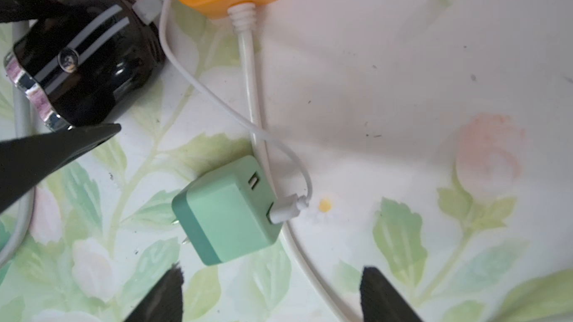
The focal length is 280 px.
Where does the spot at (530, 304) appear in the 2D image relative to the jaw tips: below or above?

below

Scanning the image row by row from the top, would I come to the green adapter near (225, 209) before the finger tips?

yes

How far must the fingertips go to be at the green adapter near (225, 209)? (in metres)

0.049

